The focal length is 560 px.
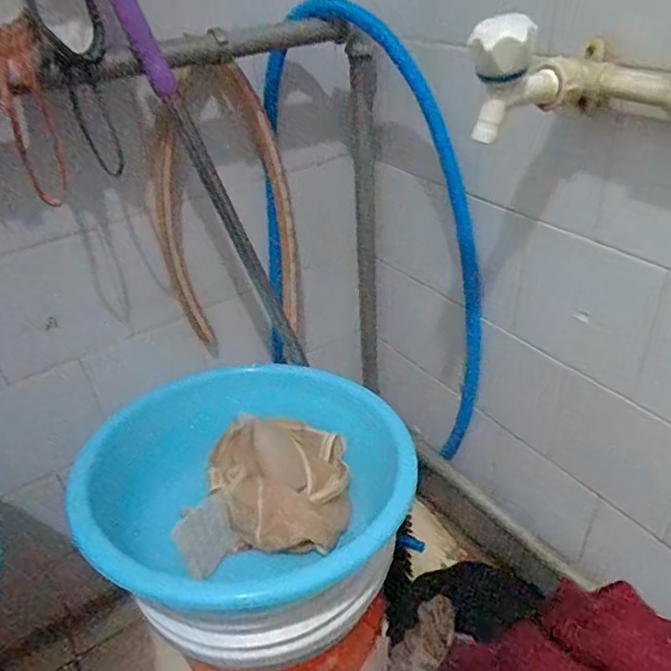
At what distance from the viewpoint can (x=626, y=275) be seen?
0.53m

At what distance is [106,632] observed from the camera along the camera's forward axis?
0.83m

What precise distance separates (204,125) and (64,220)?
0.19 metres

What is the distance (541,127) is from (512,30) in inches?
6.59

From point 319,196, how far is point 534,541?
55.3cm

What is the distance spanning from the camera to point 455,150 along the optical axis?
60.8cm

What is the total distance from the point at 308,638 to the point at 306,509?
0.12 meters

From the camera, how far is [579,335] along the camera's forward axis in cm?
58.8

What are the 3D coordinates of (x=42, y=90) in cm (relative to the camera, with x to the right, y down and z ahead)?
(-27.3, -22.9, 52.6)

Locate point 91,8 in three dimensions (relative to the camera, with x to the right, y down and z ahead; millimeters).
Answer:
(-217, -291, 503)

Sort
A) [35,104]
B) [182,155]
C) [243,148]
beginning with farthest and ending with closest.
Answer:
[243,148]
[182,155]
[35,104]

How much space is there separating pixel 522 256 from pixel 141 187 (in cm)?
44.0

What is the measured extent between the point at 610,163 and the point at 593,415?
27.4 cm

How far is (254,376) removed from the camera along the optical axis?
739 millimetres

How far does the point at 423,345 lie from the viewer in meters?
0.86

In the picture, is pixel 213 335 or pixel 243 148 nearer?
pixel 243 148

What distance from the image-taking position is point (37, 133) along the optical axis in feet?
1.79

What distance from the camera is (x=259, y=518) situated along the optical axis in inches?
23.54

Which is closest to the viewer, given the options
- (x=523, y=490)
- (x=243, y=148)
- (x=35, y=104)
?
(x=35, y=104)

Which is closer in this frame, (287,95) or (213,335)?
(287,95)

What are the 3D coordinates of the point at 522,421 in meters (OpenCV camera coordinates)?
(0.244, 0.112, 0.734)

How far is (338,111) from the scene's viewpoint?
754 mm

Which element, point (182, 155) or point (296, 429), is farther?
point (296, 429)
